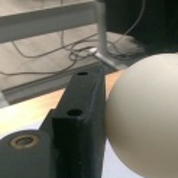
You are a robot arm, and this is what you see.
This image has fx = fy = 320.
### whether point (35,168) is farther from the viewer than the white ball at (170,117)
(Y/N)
N

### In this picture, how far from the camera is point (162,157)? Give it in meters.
Roughly 0.099 meters.

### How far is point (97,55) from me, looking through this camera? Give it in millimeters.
About 2301 millimeters.

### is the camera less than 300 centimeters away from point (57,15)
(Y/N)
Y

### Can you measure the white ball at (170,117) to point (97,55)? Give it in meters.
I'd say 2.217 meters.

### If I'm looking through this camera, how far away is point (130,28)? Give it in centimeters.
Maybe 208.9 centimeters.

